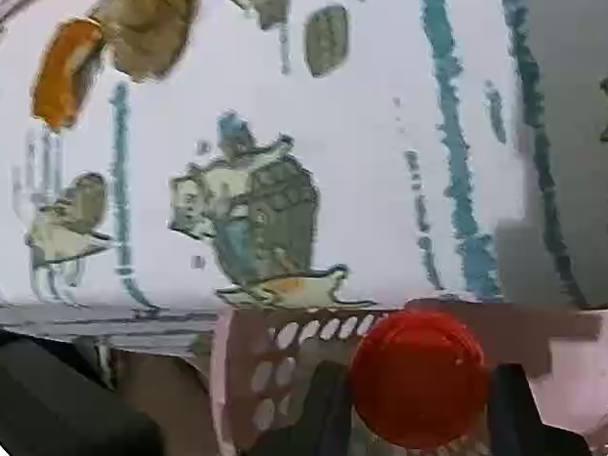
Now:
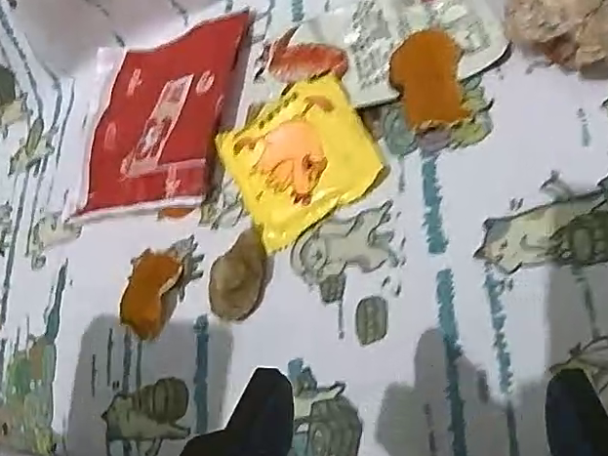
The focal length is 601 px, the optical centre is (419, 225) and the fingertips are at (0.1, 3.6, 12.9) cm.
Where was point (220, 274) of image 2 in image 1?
[118, 10]
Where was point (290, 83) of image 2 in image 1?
out of view
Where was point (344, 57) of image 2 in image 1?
out of view
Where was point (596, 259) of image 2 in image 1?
out of view
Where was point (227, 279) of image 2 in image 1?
[128, 15]
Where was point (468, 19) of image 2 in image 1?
out of view
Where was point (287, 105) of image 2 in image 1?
out of view
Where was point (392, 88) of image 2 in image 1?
out of view
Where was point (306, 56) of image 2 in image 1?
out of view
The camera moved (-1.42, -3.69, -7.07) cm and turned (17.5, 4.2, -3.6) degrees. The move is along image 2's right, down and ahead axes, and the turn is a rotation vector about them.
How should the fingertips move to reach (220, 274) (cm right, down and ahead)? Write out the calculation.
Match in image 1: (118, 10)
Lens distortion: too large to triangulate
Depth ≈ 22.8 cm
Right of the camera ≈ -7.9 cm
Down from the camera ≈ 1.9 cm
From the fingertips = (right, down, depth) − fingertips = (-7.9, 1.9, 22.8) − (0.1, 3.6, 12.9) = (-8.0, -1.7, 9.9) cm
Would closing now pinch that exact spot? no
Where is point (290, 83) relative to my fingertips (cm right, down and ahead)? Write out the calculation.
Match in image 1: out of view, so can't triangulate
Depth ≈ 25.7 cm
Right of the camera ≈ -5.7 cm
Down from the camera ≈ -6.3 cm
From the fingertips = (right, down, depth) − fingertips = (-5.7, -6.3, 25.7) − (0.1, 3.6, 12.9) = (-5.8, -9.9, 12.8) cm
Would closing now pinch that exact spot? no
